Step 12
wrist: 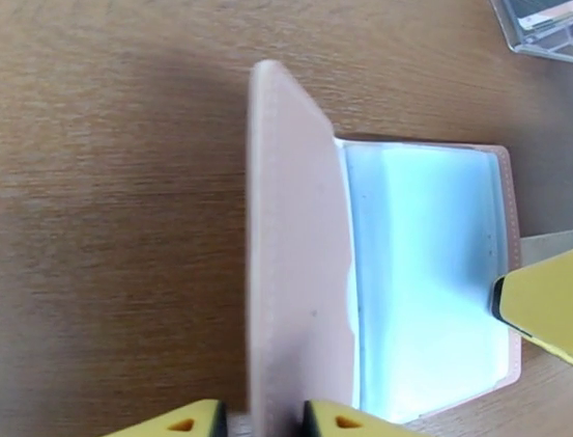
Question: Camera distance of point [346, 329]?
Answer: 0.133 metres.

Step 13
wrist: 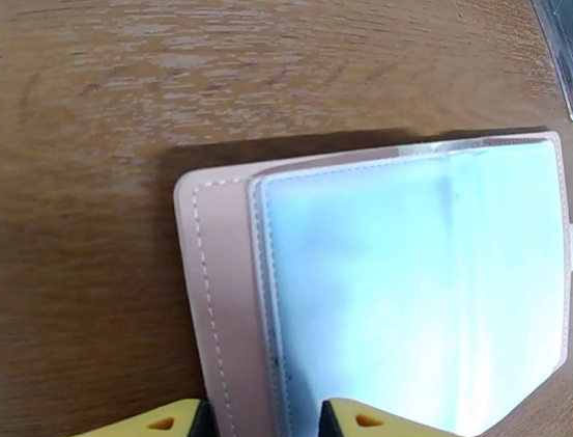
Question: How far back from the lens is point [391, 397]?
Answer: 0.106 metres.

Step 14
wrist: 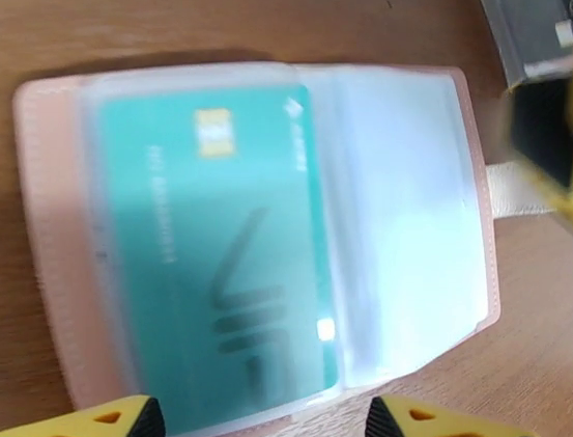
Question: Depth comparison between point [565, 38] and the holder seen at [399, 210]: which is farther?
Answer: Point [565, 38].

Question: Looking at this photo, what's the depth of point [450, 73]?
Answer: 0.153 metres.

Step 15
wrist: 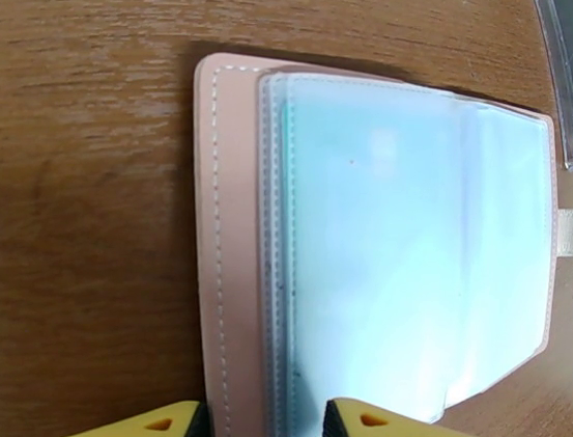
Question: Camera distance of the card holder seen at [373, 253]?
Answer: 0.100 metres.

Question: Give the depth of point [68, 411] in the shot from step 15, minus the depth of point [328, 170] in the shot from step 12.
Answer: -0.057 metres.

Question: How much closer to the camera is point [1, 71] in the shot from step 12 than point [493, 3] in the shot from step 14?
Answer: 0.054 metres.

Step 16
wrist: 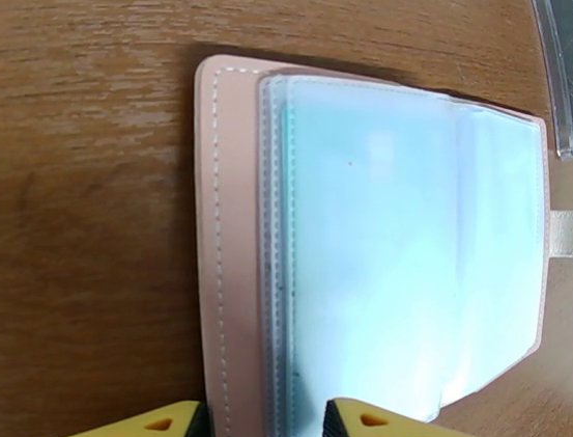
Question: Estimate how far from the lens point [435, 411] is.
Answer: 0.124 metres.

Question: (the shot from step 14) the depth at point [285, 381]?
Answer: 0.112 metres.

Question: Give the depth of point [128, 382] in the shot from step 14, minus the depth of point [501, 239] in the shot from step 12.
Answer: -0.068 metres.

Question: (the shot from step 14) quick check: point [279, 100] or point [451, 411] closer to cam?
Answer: Point [451, 411].

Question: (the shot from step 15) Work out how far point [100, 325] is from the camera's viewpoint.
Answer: 0.079 metres.

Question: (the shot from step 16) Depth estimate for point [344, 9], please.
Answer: 0.104 metres.

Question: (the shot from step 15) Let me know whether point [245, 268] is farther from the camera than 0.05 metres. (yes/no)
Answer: Yes.

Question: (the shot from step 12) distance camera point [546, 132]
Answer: 0.184 metres.

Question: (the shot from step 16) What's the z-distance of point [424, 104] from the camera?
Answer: 0.109 metres.

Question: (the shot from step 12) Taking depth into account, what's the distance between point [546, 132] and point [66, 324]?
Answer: 0.220 metres.

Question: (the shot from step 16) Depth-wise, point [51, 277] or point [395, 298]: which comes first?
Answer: Point [51, 277].

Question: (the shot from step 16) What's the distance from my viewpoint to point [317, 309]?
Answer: 0.094 metres.

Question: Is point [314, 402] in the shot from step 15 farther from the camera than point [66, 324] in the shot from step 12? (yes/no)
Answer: No.

